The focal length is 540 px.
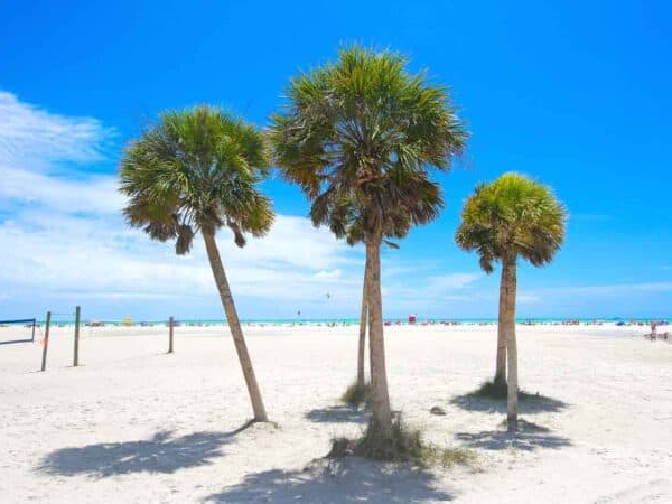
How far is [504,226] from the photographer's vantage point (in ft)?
40.9

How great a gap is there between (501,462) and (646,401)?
858 cm

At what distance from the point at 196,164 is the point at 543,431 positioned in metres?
9.38

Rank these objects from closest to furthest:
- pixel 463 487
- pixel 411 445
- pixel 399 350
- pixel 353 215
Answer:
pixel 463 487 → pixel 411 445 → pixel 353 215 → pixel 399 350

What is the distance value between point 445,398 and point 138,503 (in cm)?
1037

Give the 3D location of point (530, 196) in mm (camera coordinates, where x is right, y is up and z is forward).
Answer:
(4585, 1312, 12455)

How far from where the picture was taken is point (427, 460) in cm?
894

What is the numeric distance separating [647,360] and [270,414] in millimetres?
22286

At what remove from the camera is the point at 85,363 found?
27.7 m

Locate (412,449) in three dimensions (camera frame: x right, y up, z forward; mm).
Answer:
(1323, -3395, 9186)

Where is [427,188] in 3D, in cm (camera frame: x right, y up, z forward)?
(168, 117, 979)

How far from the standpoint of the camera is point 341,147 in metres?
9.42

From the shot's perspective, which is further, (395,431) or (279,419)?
(279,419)

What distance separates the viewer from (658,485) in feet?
25.7

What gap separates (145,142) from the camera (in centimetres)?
1117

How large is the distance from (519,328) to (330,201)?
6659 centimetres

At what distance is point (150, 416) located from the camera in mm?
14036

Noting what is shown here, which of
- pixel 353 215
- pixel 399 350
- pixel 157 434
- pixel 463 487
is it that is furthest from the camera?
pixel 399 350

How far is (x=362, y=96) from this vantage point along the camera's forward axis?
897 centimetres

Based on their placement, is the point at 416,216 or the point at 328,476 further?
the point at 416,216

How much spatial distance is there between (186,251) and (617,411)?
11611mm

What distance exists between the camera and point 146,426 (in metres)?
12.8

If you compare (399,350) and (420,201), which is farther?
(399,350)
